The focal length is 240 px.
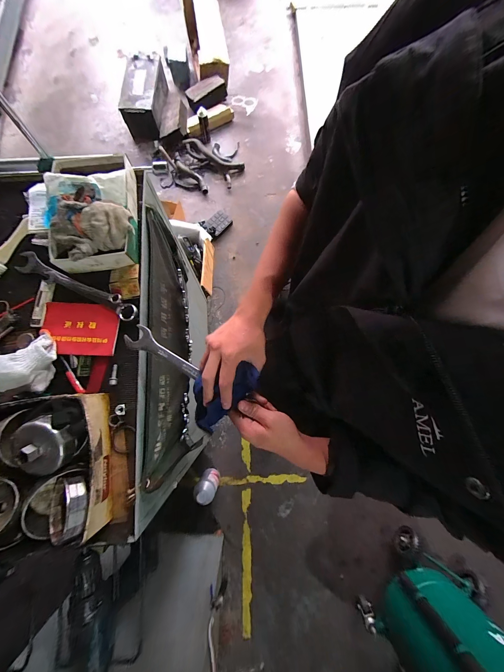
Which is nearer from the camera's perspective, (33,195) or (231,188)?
(33,195)

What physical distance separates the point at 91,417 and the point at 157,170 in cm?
54.0

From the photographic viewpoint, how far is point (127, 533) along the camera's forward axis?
1.303 ft

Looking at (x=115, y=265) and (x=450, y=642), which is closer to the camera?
(x=115, y=265)

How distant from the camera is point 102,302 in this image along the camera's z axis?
46.7cm

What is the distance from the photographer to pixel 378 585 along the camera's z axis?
1.16 metres

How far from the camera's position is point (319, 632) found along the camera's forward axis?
3.928ft

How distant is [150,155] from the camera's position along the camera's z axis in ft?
5.68

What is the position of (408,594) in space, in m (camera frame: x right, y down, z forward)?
(0.655, 1.079, 1.022)

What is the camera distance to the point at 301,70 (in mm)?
1986

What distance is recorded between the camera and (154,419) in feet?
1.54

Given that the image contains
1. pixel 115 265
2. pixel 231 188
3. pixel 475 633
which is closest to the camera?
pixel 115 265

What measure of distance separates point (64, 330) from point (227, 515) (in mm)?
1310

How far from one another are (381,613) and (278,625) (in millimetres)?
495

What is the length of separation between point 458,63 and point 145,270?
0.49m

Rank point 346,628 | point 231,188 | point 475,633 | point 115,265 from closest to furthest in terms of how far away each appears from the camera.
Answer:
1. point 115,265
2. point 475,633
3. point 346,628
4. point 231,188

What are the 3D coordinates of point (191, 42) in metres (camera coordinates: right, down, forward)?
(-0.455, -2.198, 1.834)

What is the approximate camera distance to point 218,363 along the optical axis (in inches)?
14.01

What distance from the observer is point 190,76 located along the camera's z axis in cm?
189.4

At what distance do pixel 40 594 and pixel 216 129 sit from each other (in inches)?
98.11

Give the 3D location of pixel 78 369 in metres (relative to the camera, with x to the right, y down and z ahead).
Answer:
(-0.316, 0.061, 0.447)

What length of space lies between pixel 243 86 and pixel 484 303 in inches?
101.10

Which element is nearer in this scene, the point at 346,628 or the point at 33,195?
the point at 33,195
